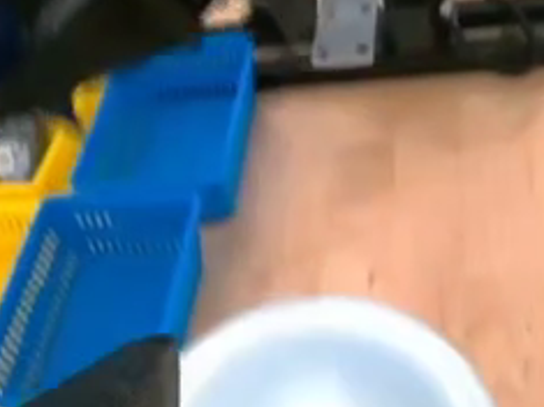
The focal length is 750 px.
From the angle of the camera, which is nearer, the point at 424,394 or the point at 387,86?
the point at 424,394

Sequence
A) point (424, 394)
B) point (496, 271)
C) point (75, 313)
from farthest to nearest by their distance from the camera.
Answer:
point (75, 313), point (496, 271), point (424, 394)

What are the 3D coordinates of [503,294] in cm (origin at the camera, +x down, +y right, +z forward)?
(5.5, 14.0, 44.7)

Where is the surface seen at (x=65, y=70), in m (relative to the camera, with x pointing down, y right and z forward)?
(-0.047, -0.073, 0.272)

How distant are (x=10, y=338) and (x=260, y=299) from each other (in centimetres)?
15.5

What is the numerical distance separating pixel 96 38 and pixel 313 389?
14.9cm

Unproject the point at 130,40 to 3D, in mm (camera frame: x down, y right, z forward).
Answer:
(-60, -52, 281)

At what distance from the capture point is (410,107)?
567 mm

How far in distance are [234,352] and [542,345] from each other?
0.264 meters

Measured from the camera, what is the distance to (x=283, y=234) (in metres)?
0.516

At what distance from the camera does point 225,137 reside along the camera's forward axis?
579mm

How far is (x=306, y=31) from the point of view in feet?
0.848

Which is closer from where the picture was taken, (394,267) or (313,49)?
(394,267)

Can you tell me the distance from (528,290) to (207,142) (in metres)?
0.266

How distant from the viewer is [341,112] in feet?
1.912

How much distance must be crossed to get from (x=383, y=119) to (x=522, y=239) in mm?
150

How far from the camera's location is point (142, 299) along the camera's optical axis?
507mm

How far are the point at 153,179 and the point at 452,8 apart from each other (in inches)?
10.49

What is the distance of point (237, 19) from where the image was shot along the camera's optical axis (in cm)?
61.3

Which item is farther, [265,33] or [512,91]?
[265,33]

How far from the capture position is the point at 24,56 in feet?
0.861

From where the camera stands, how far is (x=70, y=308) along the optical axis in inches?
20.20

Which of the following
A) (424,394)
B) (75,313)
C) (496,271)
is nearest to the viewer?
(424,394)
